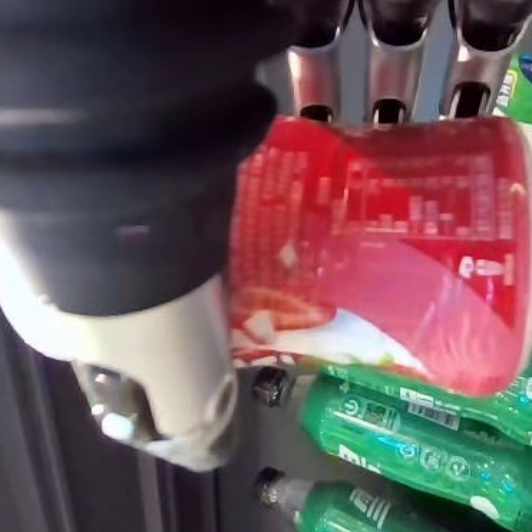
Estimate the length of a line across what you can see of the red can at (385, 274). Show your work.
Real size ≈ 5.4 cm
Opposite edges: (385, 128), (385, 366)
Size in pixels = 366 - 128 = 238 px
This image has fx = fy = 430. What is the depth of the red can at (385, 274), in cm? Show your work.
Distance = focal length · real size / size in pixels = 430 · 5.4 / 238 = 9.8 cm
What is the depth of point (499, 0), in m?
0.087
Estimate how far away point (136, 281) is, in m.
0.060
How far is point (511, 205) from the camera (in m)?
0.089
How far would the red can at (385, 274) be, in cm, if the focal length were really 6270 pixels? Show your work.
Distance = focal length · real size / size in pixels = 6270 · 5.4 / 238 = 142.3 cm
